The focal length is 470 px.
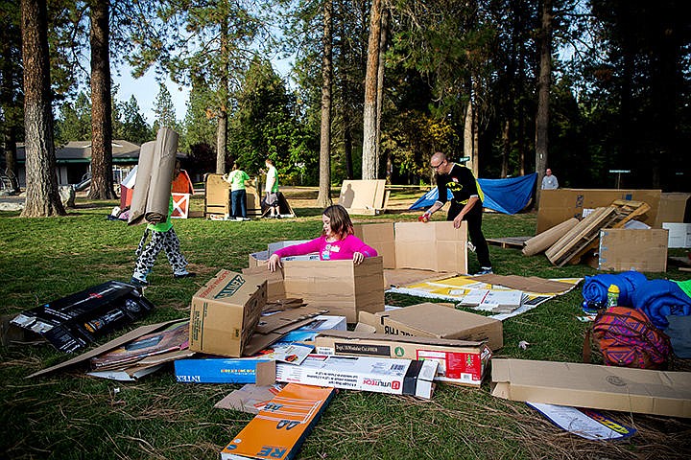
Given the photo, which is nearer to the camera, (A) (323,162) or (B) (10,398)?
(B) (10,398)

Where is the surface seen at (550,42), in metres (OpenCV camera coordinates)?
(7.31, -6.69, 16.83)

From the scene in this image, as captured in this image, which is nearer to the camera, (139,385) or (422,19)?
(139,385)

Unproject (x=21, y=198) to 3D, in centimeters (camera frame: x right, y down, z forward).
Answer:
(-1387, -134, 2020)

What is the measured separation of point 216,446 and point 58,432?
33.1 inches

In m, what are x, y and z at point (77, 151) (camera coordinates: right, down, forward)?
(-25.62, -7.47, 45.06)

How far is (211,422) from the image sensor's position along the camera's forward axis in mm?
2510

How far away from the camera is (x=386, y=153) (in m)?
34.4

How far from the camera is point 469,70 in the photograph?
1558cm

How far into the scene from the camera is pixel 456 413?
2.59 m

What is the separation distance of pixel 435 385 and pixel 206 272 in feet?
14.4

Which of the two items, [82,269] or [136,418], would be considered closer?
[136,418]

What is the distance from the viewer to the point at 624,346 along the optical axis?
2.98 metres

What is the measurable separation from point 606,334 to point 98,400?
125 inches

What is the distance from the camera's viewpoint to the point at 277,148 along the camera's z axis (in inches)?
1310

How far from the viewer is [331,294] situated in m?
4.11

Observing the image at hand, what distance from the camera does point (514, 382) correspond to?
8.75ft

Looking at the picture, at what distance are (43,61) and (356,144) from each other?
24646mm

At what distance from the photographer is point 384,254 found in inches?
270

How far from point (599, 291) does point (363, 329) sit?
244 centimetres

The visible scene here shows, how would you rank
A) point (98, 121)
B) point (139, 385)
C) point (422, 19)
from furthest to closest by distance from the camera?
1. point (98, 121)
2. point (422, 19)
3. point (139, 385)

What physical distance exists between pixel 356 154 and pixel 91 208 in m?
29.1

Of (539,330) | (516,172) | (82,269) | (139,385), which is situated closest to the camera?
(139,385)
